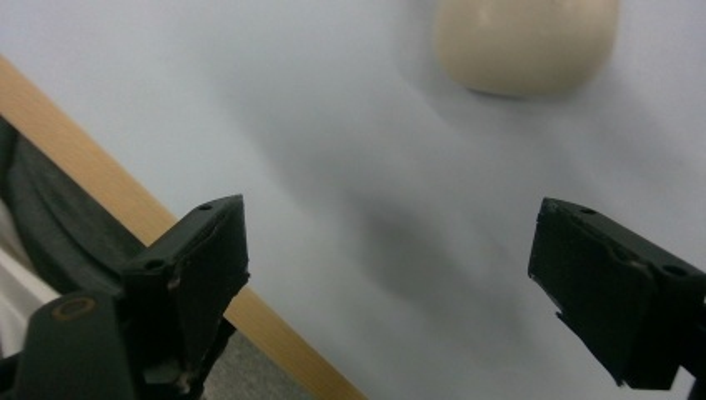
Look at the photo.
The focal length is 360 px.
Input: Tell me the distance between point (64, 179) and point (45, 114). Answer in centimetres. Just the number.
Output: 6
Input: So how far away from us is point (45, 114) in this picture? Answer in centimetres. Just the number.
Output: 14
Input: Is point (640, 209) or is point (64, 179) the farther one from the camera?
Output: point (64, 179)
Input: What's the range from the camera to point (570, 139)? Answer in centimetres. Just the number.
Output: 13
Input: Point (570, 139) and point (89, 124): distance? Answer in centimetres. Just the number.
Output: 18
